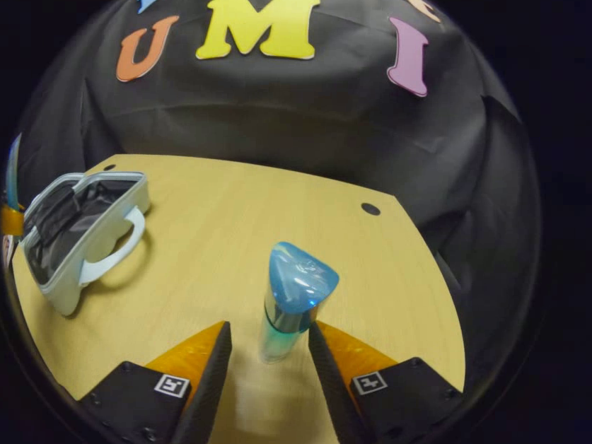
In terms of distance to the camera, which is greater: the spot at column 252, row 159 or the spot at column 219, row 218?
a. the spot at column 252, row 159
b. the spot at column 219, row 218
a

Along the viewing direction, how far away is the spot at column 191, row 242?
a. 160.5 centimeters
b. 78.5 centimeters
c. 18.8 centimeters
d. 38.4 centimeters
d

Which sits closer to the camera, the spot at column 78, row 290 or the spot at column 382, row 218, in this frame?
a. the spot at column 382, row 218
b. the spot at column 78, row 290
b

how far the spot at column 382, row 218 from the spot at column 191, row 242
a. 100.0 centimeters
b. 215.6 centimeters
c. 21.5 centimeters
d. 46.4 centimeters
d

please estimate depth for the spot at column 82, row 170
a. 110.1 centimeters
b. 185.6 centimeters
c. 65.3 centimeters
c

